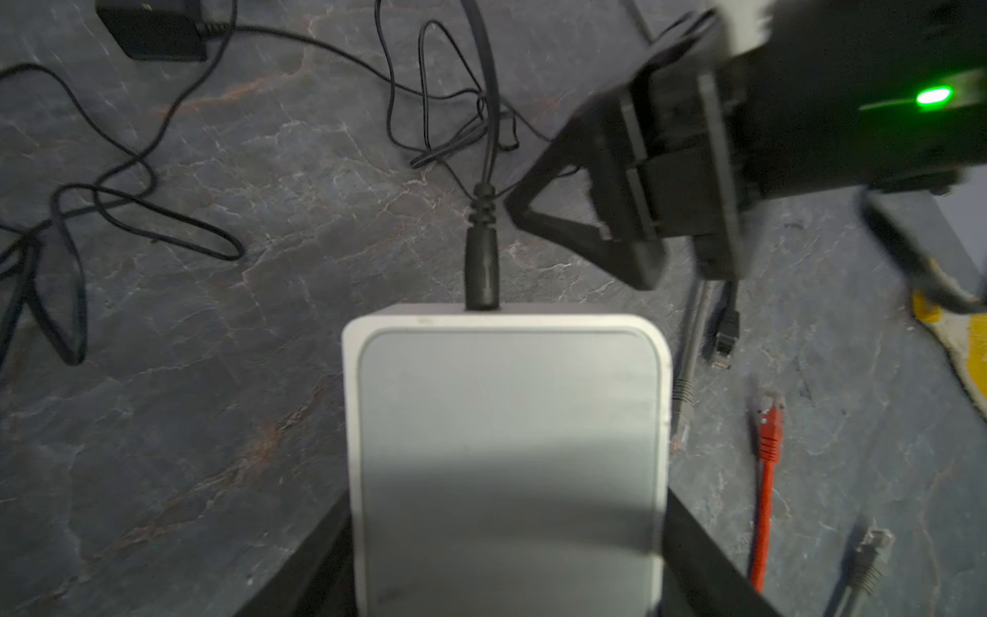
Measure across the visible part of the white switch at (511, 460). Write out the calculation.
True size ≈ 6.8 cm
Edge pixels: (347, 460), (668, 460)
Size in pixels = 668 - 347 = 321 px
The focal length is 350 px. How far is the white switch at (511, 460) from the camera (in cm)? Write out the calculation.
Distance = focal length * true size / size in pixels = 350 * 6.8 / 321 = 7.4 cm
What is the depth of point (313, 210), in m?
0.19
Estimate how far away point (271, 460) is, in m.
0.15
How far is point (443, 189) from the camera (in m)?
0.21
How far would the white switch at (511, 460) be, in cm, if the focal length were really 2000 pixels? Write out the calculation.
Distance = focal length * true size / size in pixels = 2000 * 6.8 / 321 = 42.4 cm
